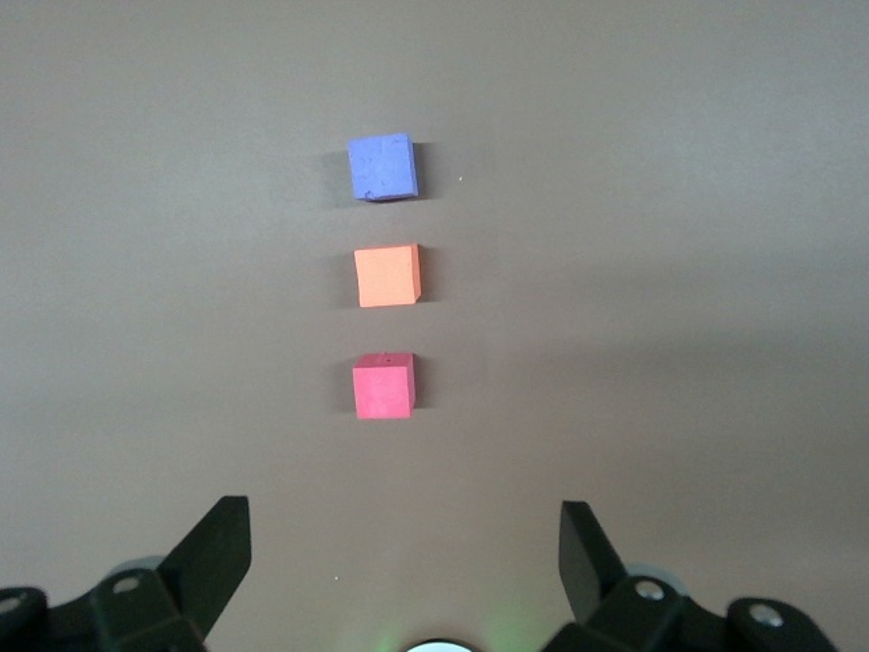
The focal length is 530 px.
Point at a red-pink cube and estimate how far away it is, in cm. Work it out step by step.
Position in the image: (383, 387)
Edges: (383, 353), (383, 419)
Size in pixels = 419 - 353 = 66 px
Actual size ≈ 7.5 cm
Distance = focal length * actual size / size in pixels = 530 * 7.5 / 66 = 60.2 cm
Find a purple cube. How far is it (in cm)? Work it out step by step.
Position in the image: (382, 167)
Edges: (379, 136), (386, 200)
Size in pixels = sqrt((386 - 379)^2 + (200 - 136)^2) = 64 px
Actual size ≈ 6.2 cm
Distance = focal length * actual size / size in pixels = 530 * 6.2 / 64 = 51.3 cm
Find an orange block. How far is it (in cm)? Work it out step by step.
Position in the image: (387, 276)
Edges: (357, 279), (419, 273)
Size in pixels = sqrt((419 - 357)^2 + (279 - 273)^2) = 62 px
Actual size ≈ 6.6 cm
Distance = focal length * actual size / size in pixels = 530 * 6.6 / 62 = 56.4 cm
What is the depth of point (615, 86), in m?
0.558
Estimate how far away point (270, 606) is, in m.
0.713
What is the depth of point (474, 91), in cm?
56.6
